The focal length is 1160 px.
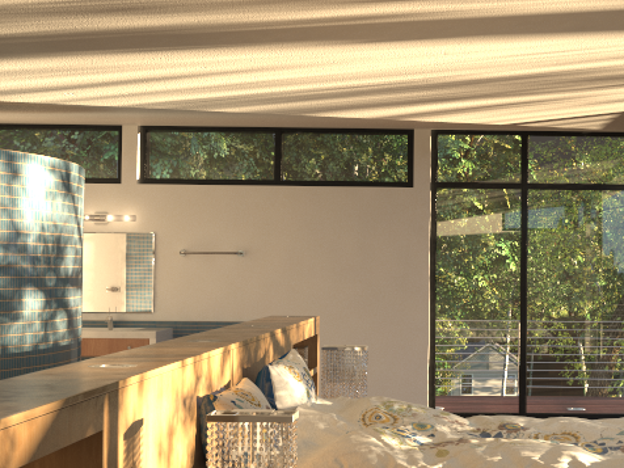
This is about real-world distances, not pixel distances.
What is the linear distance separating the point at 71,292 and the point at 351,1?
2.20 meters

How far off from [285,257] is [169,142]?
1.40 meters

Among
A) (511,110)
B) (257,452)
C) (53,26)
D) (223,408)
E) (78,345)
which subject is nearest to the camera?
(257,452)

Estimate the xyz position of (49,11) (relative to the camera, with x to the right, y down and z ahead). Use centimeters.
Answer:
(-73, -63, 344)

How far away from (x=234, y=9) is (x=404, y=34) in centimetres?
87

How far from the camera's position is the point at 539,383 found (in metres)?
9.74

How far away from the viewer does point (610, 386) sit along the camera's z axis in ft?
31.7

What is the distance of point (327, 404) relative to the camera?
526 cm

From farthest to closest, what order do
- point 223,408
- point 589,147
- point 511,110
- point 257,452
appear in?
point 589,147 > point 511,110 > point 223,408 > point 257,452

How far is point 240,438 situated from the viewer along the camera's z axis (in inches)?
131

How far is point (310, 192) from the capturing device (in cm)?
993

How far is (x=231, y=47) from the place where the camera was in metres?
4.20

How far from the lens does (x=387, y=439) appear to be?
4257 mm

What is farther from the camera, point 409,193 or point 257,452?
point 409,193

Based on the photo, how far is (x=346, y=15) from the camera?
12.8 feet

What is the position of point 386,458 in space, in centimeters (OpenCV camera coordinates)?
(26, 78, 405)

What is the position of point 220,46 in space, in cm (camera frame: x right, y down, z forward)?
(-31, -65, 416)

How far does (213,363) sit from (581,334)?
19.8ft

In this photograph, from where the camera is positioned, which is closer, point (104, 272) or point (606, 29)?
point (606, 29)

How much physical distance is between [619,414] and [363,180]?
9.76 ft

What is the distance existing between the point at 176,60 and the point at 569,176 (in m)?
6.08

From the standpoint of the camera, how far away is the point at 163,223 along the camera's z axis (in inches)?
397

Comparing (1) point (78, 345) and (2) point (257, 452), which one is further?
(1) point (78, 345)
